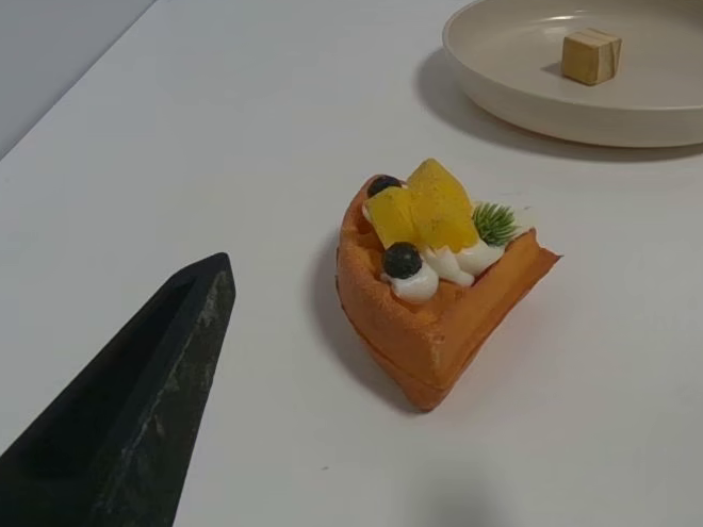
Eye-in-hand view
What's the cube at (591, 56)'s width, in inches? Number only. 1.4
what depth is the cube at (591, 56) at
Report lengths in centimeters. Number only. 41.9
